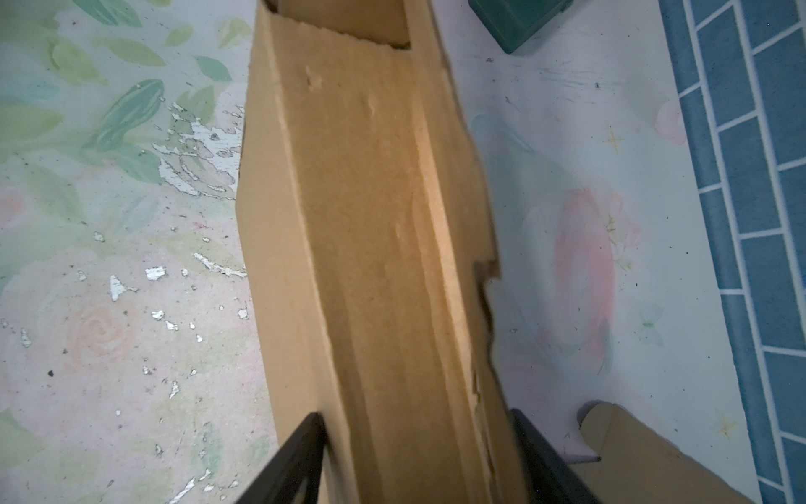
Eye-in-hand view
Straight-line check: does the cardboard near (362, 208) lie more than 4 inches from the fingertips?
no
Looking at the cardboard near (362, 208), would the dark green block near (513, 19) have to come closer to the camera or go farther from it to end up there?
closer
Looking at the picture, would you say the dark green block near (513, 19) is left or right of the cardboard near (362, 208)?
right
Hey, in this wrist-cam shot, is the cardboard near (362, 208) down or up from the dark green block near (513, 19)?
down
